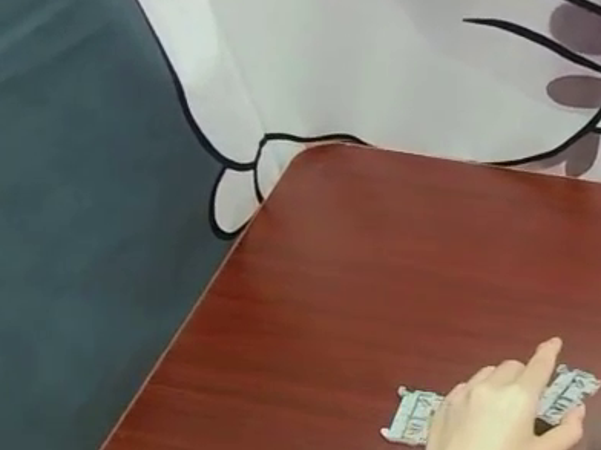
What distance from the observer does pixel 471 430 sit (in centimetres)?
40.0

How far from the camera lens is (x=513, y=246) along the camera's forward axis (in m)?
0.669

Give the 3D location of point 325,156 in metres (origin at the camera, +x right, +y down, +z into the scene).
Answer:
(0.027, -0.077, 0.808)

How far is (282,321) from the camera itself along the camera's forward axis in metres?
0.641

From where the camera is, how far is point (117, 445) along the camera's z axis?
0.578 meters

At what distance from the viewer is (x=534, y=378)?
1.385 feet

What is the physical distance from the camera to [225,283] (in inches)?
27.11

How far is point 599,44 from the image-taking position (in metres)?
0.595

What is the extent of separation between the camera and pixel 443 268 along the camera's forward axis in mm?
660

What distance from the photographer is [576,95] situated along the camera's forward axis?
63.9 cm
